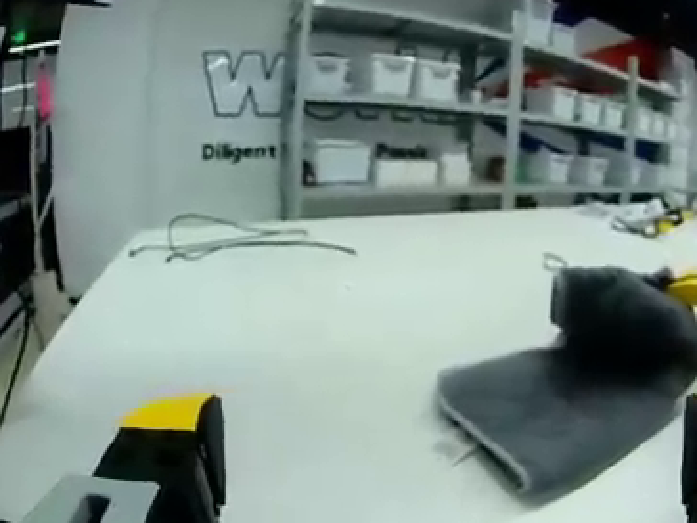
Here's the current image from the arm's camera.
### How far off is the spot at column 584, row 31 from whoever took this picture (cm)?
Depth: 342.4 cm.

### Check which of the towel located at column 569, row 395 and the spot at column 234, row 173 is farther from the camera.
Looks like the spot at column 234, row 173.

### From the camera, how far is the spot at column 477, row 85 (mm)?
3141 mm or so.

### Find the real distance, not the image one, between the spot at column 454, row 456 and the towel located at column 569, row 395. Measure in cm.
roughly 11.8 cm

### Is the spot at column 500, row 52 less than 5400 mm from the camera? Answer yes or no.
yes

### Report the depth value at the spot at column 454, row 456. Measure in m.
Looks like 0.302 m.

